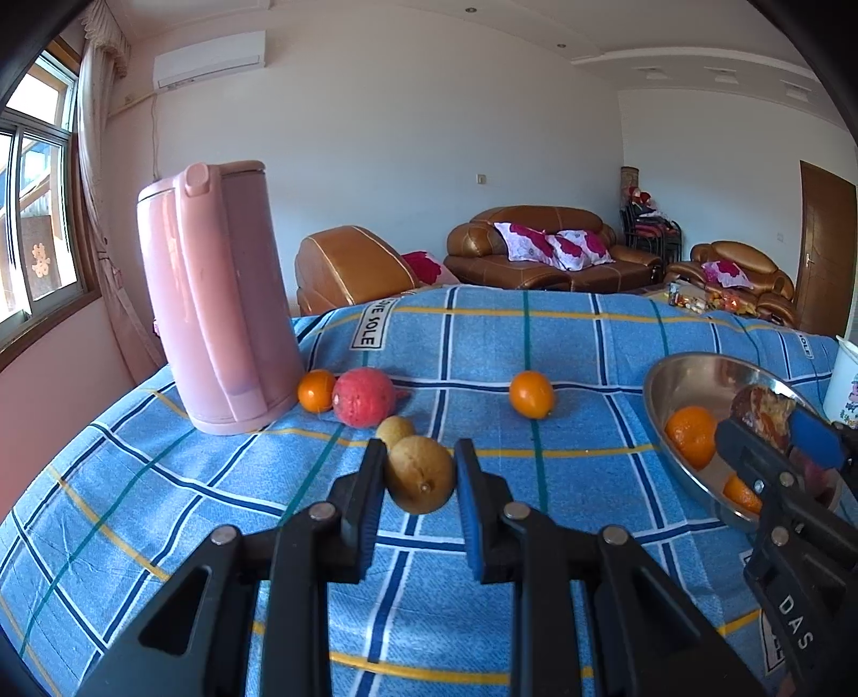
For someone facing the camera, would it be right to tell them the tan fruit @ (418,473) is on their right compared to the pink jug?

No

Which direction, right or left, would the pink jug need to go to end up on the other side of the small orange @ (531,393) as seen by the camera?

Right

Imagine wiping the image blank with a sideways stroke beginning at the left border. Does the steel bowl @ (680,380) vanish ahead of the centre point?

No

